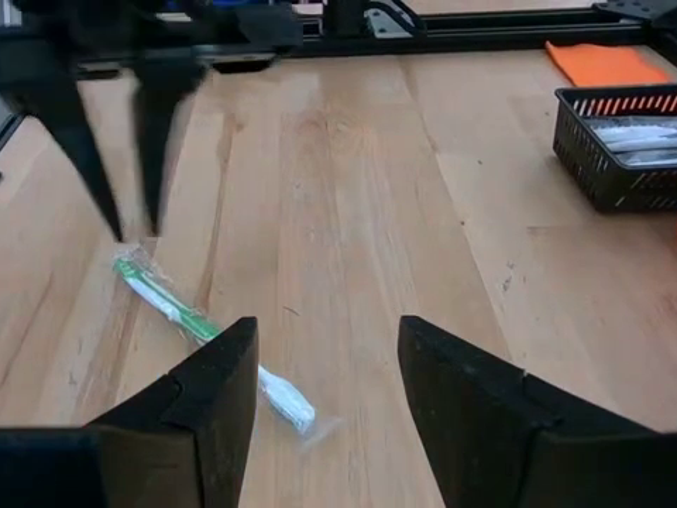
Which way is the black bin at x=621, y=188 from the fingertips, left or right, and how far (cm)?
right 23.6 centimeters
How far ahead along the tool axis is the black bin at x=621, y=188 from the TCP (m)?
0.231 meters
